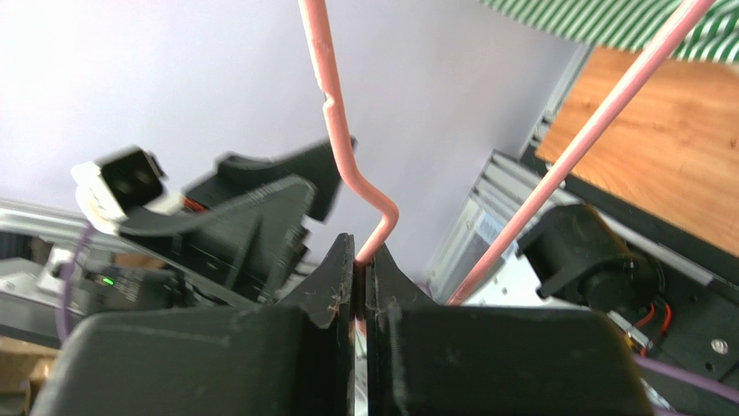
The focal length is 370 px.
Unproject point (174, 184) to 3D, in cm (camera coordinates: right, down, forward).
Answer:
(-27.9, -3.2, 54.2)

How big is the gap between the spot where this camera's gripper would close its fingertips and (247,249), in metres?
0.095

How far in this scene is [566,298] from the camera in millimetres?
325

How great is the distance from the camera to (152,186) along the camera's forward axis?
278mm

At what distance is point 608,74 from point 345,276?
0.537 m

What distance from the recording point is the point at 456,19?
52.9cm

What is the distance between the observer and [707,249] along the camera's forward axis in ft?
1.135

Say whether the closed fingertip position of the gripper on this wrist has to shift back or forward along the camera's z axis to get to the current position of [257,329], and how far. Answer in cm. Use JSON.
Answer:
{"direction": "back", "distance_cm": 11.6}

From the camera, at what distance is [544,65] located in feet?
1.947

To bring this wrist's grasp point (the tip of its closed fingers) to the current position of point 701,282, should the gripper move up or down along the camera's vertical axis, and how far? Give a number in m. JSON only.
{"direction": "down", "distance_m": 0.053}

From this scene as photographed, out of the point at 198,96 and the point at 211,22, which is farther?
the point at 198,96

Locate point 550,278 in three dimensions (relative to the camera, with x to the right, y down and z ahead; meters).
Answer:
(0.164, 0.063, 0.326)

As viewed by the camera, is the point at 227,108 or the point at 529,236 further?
the point at 227,108

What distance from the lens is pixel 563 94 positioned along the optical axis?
1.880 feet

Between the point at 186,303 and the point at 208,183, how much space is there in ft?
0.317

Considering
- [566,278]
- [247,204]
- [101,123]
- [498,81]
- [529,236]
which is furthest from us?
[498,81]

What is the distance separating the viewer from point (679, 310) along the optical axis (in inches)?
13.60

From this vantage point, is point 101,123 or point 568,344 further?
point 101,123

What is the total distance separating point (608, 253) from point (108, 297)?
387 mm

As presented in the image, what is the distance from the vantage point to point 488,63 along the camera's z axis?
571 mm

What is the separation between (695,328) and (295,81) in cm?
51.8

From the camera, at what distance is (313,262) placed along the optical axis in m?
0.648

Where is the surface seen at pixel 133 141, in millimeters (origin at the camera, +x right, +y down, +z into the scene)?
(-314, -88, 501)

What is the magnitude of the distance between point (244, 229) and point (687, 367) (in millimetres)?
399

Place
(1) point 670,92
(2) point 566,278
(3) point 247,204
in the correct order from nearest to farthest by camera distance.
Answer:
(3) point 247,204
(2) point 566,278
(1) point 670,92

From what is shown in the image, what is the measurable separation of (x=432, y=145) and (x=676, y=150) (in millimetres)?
315

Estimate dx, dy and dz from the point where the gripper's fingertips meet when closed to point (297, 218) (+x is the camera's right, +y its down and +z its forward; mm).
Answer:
(-36, -11, 53)
